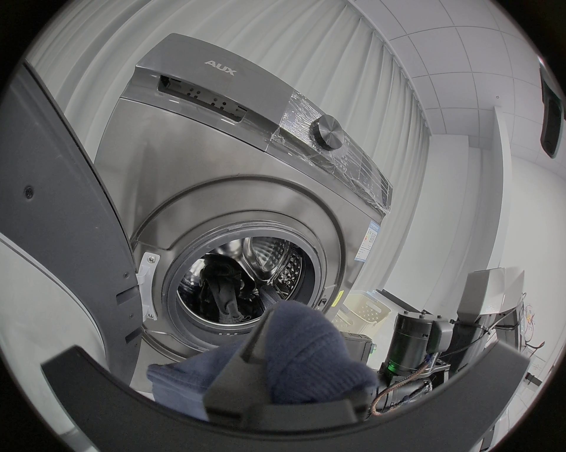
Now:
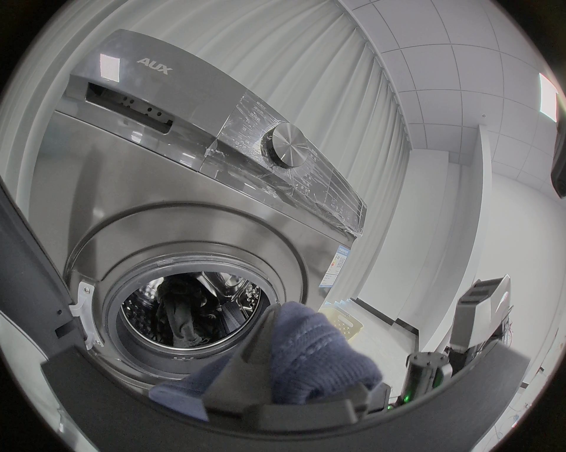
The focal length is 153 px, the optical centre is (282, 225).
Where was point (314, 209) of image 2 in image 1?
[350, 186]
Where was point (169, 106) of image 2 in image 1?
[240, 100]
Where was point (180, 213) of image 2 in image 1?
[249, 185]
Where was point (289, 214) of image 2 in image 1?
[331, 188]
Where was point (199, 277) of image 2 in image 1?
[240, 261]
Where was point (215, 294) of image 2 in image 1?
[252, 278]
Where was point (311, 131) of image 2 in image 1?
hidden
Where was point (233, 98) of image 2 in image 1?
[285, 95]
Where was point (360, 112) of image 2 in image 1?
[377, 101]
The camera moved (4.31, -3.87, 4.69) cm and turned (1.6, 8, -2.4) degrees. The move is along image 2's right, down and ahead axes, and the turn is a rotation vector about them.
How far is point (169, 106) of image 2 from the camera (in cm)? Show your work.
Same point in image 1: (240, 100)
Lens distortion: too large to triangulate
Depth by eye ≈ 10.3 cm
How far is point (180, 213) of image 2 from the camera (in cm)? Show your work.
Same point in image 1: (249, 185)
Lens distortion: too large to triangulate
Depth by eye ≈ 15.4 cm
